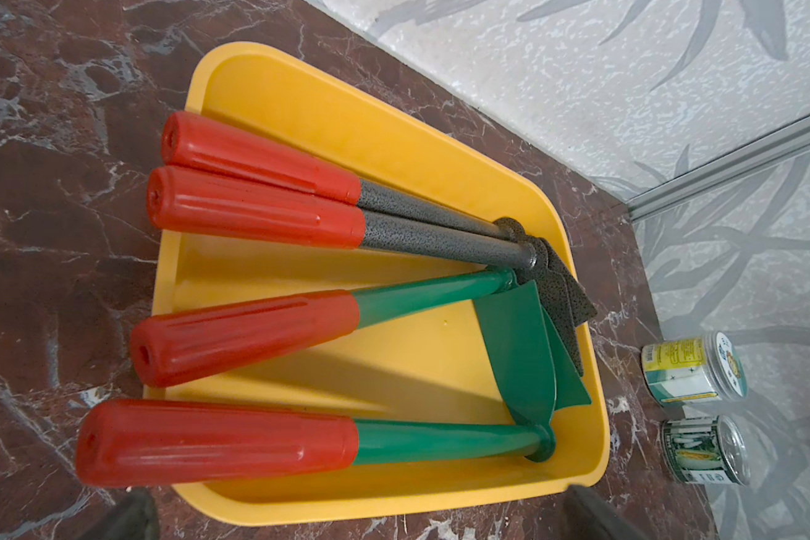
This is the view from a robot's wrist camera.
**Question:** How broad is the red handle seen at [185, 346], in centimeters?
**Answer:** Probably around 2.4 centimeters.

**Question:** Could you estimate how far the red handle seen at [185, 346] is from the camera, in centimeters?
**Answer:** Depth: 15.4 centimeters.

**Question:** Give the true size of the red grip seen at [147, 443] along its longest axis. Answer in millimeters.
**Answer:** Maybe 110 millimeters.

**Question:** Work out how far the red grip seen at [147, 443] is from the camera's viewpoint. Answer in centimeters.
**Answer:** Somewhere near 13.5 centimeters.

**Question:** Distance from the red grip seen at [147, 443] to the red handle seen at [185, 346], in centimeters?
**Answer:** Somewhere around 3.3 centimeters.

